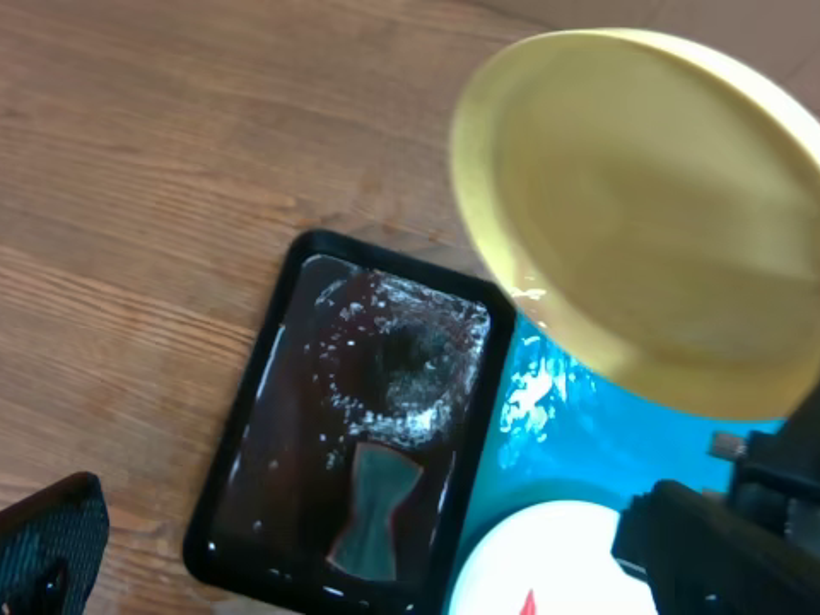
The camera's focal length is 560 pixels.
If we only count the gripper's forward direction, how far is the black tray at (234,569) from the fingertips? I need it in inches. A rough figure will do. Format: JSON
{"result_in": 8}
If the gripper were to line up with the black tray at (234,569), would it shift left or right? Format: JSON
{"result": "left"}
